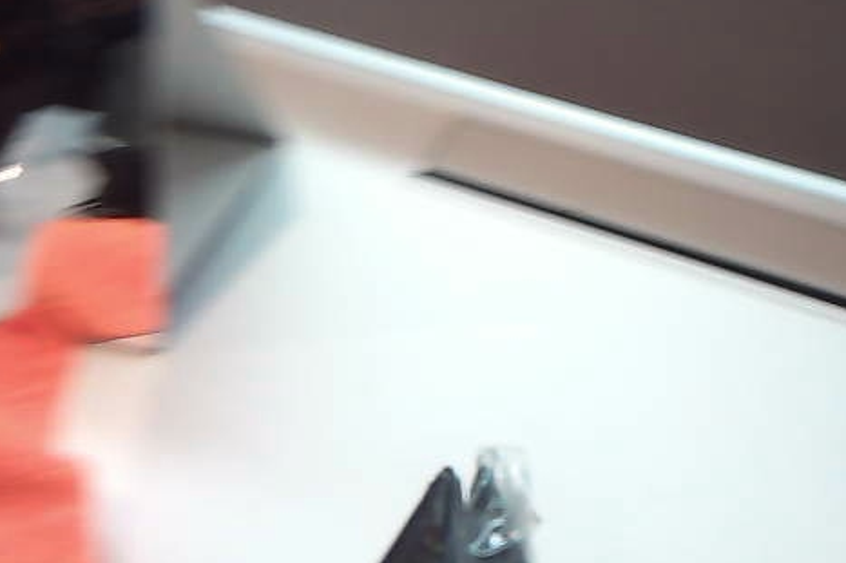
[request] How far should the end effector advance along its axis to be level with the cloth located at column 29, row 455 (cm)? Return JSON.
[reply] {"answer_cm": 16.6}
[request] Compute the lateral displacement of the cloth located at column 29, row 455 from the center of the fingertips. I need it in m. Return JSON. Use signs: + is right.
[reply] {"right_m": -0.213}
